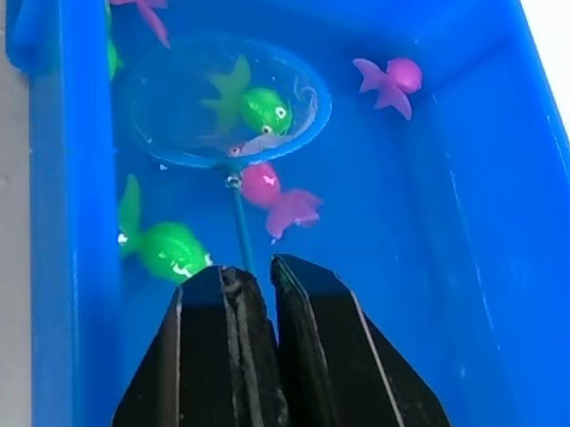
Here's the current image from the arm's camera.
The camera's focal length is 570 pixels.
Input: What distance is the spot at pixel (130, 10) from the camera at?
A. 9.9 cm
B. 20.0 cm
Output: B.
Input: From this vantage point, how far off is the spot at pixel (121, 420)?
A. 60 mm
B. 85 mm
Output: A.
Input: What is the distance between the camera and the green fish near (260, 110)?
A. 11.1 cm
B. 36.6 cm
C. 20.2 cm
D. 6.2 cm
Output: C.
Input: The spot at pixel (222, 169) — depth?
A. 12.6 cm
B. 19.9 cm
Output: B.
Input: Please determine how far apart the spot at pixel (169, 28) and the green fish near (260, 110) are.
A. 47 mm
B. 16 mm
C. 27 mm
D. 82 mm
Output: A.
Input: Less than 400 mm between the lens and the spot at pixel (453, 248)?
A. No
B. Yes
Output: B.
